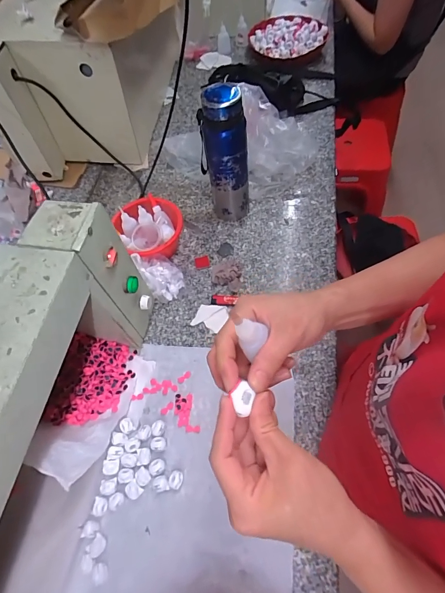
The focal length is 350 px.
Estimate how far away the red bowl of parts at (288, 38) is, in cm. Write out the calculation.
Edges: (248, 39), (328, 34)
True size ≈ 24.4 cm
Size in pixels = √((328 − 248)² + (39 − 34)²) = 80 px
Depth = focal length × true size / size in pixels = 350 × 24.4 / 80 = 106.8 cm
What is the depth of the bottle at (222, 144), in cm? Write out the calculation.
Edges: (217, 83), (229, 221)
True size ≈ 27.5 cm
Size in pixels = √((229 − 217)² + (221 − 83)²) = 139 px
Depth = focal length × true size / size in pixels = 350 × 27.5 / 139 = 69.2 cm
